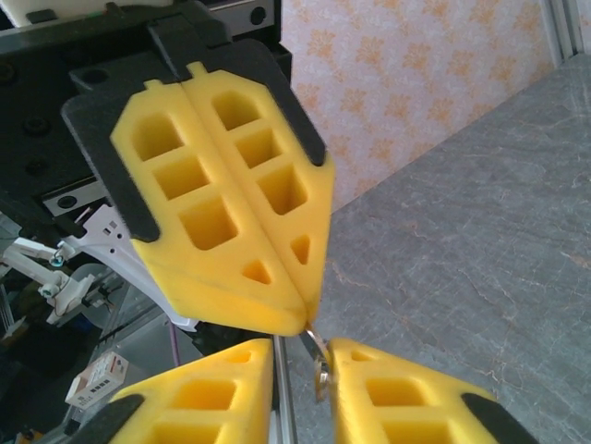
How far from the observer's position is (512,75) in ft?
2.397

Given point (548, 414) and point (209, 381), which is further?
point (548, 414)

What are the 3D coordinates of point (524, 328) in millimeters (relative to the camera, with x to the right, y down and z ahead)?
(241, 117, 383)

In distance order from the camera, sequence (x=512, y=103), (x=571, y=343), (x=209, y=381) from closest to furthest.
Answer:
(x=209, y=381), (x=571, y=343), (x=512, y=103)

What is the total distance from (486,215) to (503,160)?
122mm

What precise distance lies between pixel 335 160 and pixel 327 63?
0.195 meters

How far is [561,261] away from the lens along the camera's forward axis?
410 millimetres

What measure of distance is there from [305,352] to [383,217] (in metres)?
0.276

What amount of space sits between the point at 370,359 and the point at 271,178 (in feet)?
0.152

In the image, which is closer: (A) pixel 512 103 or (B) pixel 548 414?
(B) pixel 548 414

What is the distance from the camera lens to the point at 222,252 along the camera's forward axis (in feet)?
0.249

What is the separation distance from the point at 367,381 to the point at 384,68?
0.716m

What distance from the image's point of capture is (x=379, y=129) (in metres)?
0.752

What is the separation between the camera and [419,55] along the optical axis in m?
0.689

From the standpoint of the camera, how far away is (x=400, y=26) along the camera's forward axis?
0.659m

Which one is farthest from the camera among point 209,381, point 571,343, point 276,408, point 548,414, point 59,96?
point 276,408

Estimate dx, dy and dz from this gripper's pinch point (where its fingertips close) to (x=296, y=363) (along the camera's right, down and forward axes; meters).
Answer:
(-0.004, 0.179, 0.438)

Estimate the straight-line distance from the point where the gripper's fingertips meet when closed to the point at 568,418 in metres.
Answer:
0.347

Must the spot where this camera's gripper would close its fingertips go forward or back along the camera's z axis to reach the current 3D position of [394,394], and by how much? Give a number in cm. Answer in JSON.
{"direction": "back", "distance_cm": 2.0}

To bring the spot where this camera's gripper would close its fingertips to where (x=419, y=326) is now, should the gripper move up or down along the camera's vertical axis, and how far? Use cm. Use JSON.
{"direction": "down", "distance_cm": 10.2}

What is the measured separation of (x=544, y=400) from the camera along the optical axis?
329 mm

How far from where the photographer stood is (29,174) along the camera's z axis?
0.104 metres

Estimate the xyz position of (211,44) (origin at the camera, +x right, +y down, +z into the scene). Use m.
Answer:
(-0.023, -0.045, 0.093)

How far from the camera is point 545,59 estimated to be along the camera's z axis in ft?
2.371

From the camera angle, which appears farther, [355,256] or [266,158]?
[355,256]

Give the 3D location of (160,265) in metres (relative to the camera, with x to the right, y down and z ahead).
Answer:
(-0.028, 0.009, 0.072)

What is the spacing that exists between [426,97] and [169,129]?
0.743m
